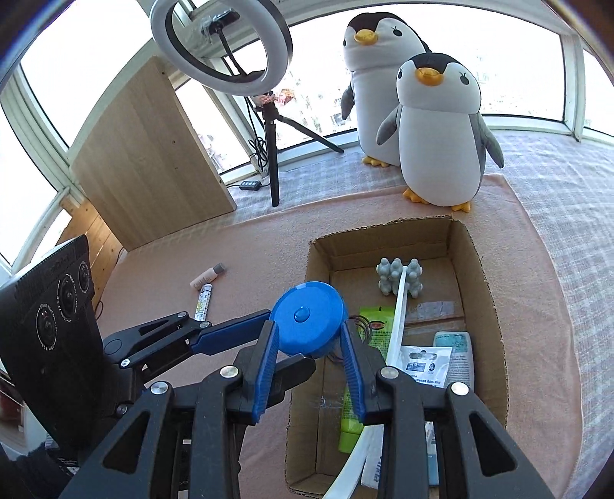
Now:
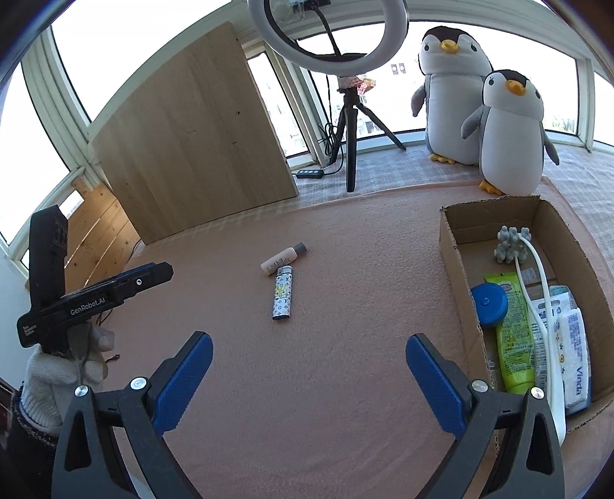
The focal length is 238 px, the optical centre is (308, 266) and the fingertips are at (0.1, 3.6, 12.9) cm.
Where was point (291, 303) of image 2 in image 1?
[205, 318]
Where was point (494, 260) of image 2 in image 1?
[379, 291]
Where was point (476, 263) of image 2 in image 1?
[359, 293]
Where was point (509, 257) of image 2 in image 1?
[395, 291]
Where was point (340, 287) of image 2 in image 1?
[239, 306]
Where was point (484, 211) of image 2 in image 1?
[369, 237]
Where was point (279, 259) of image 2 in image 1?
[202, 278]
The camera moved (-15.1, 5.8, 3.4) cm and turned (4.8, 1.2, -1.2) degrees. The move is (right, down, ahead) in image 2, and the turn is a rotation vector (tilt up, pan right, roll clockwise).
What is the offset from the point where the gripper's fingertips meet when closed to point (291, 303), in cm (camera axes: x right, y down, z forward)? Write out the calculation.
Match in image 1: (205, 318)
Lens distortion: too large to triangulate
Depth by eye ≈ 30.7 cm
Right of the camera = (x − centre x) × depth ÷ focal length = (291 − 308) × 30.7 ÷ 238 = -2.2 cm
Down from the camera = (y − centre y) × depth ÷ focal length = (303 − 266) × 30.7 ÷ 238 = 4.8 cm
From the fingertips = (right, down, depth) − fingertips = (-2.2, 4.8, 30.7) − (0.1, 3.6, 12.9) = (-2.3, 1.2, 17.8) cm
Would closing now pinch that exact spot? no
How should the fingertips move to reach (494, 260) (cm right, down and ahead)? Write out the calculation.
Match in image 1: (379, 291)
Lens distortion: too large to triangulate
Depth by eye ≈ 22.6 cm
Right of the camera ≈ 22.9 cm
Down from the camera ≈ -0.8 cm
From the fingertips = (right, down, depth) − fingertips = (22.9, -0.8, 22.6) − (0.1, 3.6, 12.9) = (22.8, -4.4, 9.7) cm
Would closing now pinch that exact spot? no
